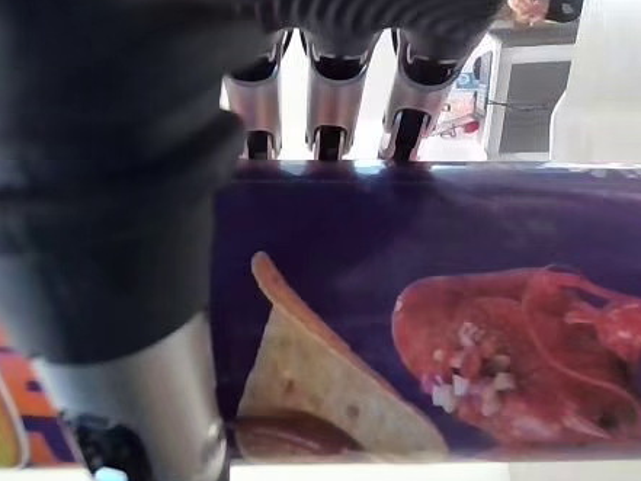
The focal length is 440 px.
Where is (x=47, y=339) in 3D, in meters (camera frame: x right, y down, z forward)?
(-0.038, 0.014, 0.056)

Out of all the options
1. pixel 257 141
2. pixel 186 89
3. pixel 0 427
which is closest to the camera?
pixel 186 89

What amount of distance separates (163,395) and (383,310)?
0.149ft

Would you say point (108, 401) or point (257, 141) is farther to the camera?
point (257, 141)

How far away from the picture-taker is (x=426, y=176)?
0.098m

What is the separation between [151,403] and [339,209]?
0.164 feet

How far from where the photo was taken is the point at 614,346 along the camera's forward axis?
0.097m

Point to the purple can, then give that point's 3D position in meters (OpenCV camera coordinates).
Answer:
(496, 316), at (0.035, 0.015, 0.094)

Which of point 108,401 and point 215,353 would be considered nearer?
point 108,401

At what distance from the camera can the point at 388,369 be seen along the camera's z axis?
3.58 inches

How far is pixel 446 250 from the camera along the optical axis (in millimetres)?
93

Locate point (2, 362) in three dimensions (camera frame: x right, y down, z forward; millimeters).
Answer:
(-62, 24, 78)

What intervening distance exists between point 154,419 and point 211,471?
0.020m

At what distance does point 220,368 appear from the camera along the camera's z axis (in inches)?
3.44

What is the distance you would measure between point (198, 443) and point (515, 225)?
2.94 inches

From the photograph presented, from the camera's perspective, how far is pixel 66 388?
0.061m

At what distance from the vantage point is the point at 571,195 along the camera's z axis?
0.327 feet

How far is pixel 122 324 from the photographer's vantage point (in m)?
0.057
